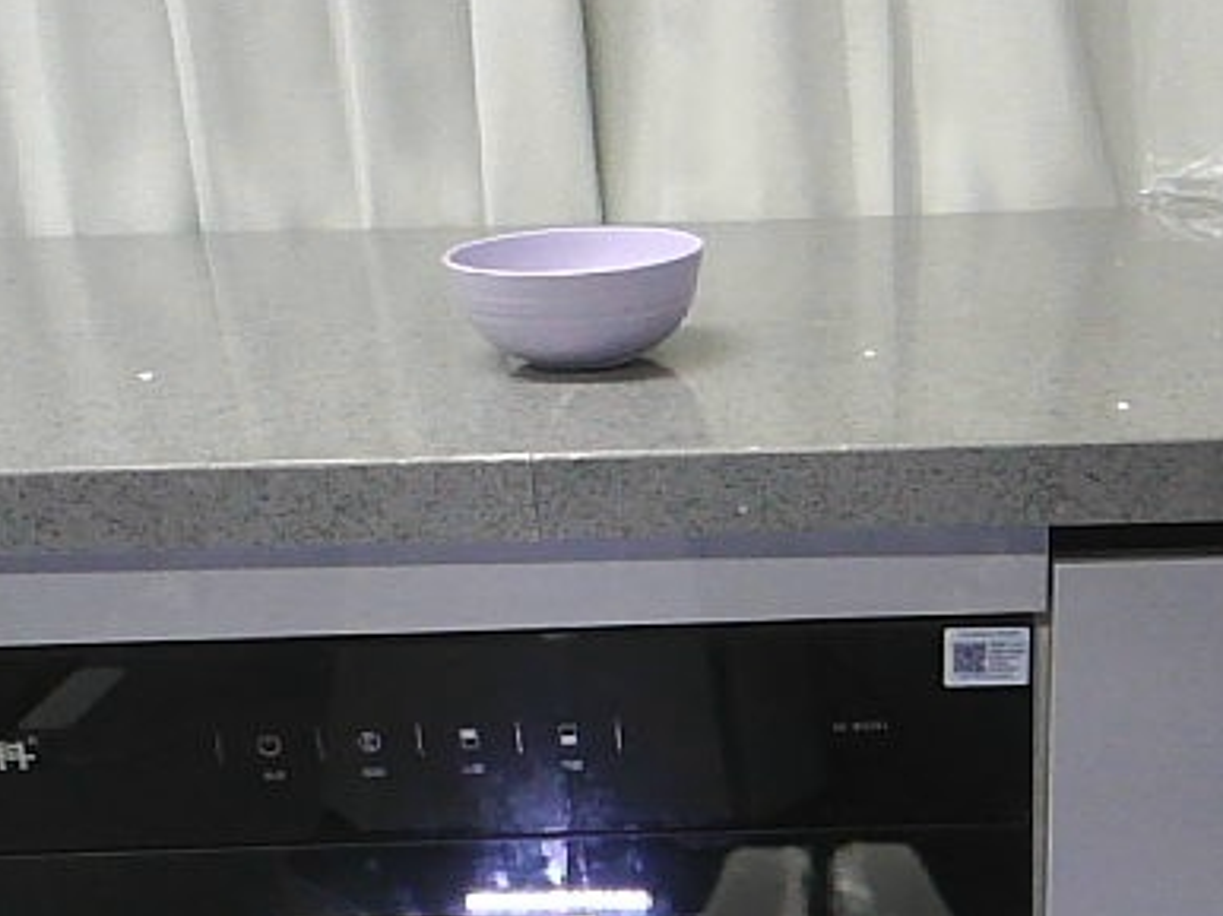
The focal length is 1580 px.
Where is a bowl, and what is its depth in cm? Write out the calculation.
Location: (578, 296)
Edges: (457, 296), (692, 296)
Apparent span = 692 - 457 = 235 px
Actual span ~ 11.6 cm
Depth = focal length * actual span / apparent span = 1580 * 11.6 / 235 = 78.0 cm
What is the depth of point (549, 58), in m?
1.228
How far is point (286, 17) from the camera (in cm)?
124.0
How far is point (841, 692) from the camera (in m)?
0.740
